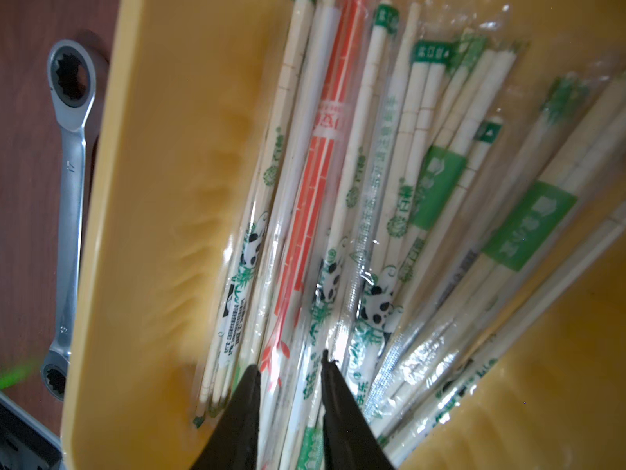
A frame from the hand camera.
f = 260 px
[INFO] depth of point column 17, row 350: 19.7 cm
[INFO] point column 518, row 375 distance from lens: 10.5 cm
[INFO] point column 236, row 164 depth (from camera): 11.4 cm
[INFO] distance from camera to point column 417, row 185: 10.1 cm
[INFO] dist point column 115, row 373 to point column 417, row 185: 14.4 cm
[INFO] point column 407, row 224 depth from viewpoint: 10.0 cm
